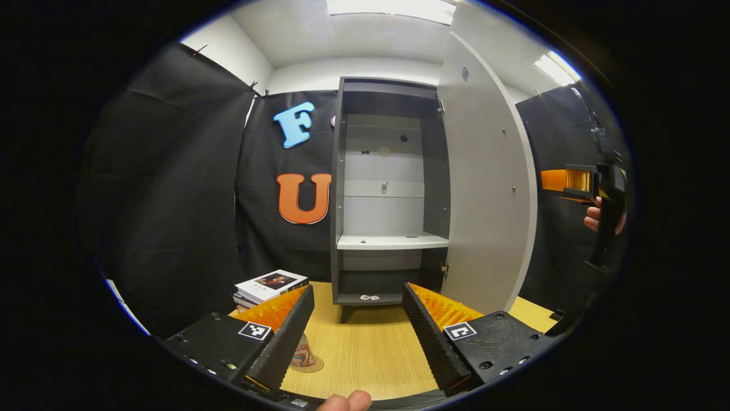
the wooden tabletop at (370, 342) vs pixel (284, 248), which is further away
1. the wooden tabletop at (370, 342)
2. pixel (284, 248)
2. pixel (284, 248)
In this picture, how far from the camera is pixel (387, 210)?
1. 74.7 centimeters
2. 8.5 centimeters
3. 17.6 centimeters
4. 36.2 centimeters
1. 74.7 centimeters
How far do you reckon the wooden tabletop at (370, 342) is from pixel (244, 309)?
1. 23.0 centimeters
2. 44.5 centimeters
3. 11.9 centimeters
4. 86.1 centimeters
2. 44.5 centimeters
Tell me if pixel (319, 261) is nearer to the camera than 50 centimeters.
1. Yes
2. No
2. No
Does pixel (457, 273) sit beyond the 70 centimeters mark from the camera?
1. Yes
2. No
2. No
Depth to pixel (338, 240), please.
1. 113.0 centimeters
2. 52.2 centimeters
2. 52.2 centimeters
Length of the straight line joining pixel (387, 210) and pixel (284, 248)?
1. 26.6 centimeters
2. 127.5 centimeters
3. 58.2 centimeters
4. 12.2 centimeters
3. 58.2 centimeters
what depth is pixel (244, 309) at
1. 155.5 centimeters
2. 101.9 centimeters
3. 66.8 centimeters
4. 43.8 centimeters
4. 43.8 centimeters
